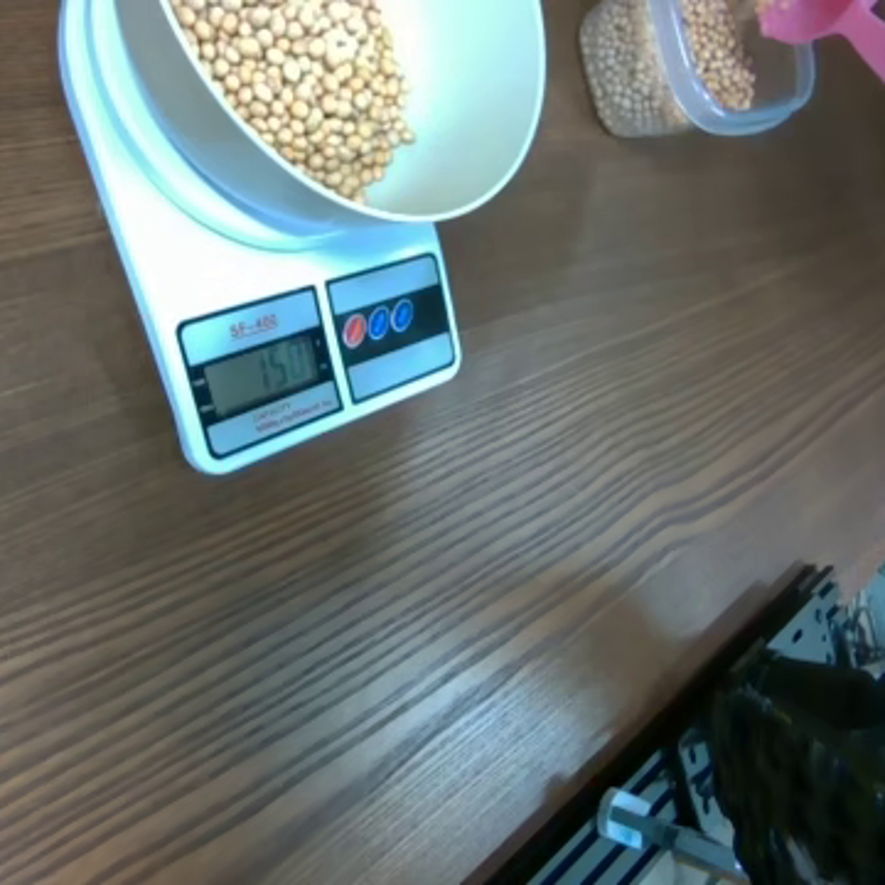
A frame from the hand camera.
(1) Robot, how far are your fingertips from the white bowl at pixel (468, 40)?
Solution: My estimate: 30.9 cm.
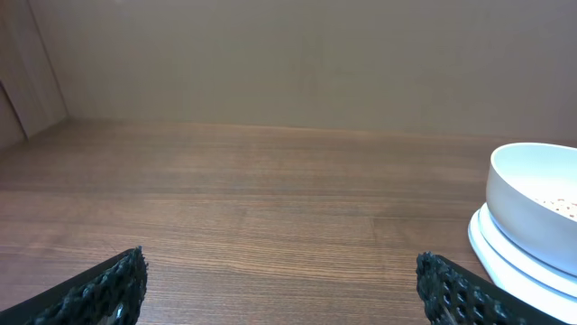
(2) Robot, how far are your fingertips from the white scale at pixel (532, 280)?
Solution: My estimate: 29.0 cm.
